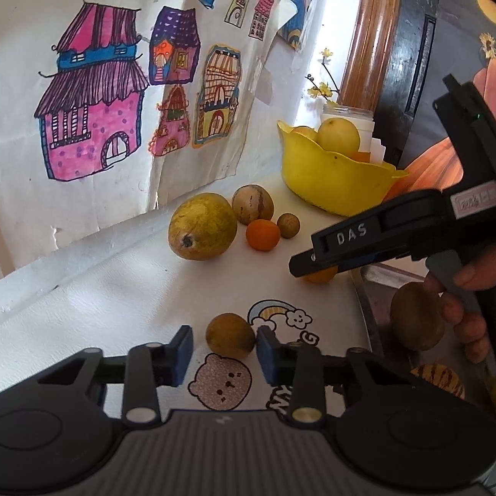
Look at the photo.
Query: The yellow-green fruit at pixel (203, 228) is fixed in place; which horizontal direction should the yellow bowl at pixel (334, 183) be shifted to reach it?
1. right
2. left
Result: 2
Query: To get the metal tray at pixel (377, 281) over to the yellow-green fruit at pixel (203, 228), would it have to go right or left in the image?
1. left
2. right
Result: 1
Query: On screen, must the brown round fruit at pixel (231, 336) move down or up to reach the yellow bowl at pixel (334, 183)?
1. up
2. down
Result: 1
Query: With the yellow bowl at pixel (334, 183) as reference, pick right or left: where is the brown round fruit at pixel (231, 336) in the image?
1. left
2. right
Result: 1
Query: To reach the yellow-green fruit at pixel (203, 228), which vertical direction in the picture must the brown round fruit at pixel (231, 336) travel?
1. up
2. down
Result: 1
